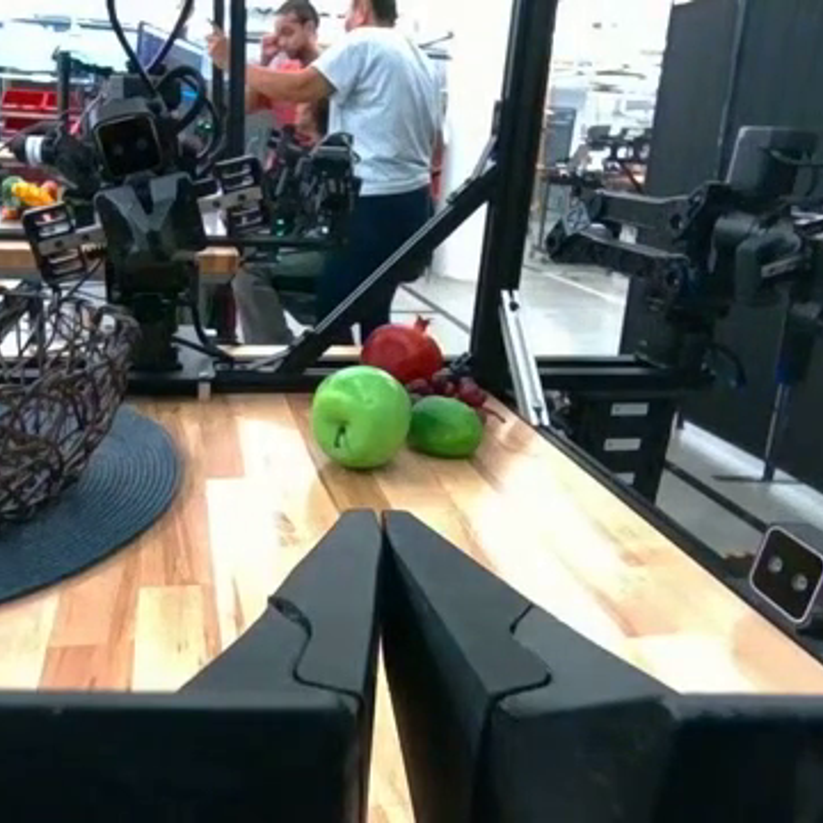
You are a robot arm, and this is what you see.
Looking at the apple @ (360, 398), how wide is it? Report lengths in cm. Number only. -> 7.7
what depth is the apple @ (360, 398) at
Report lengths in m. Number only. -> 0.568
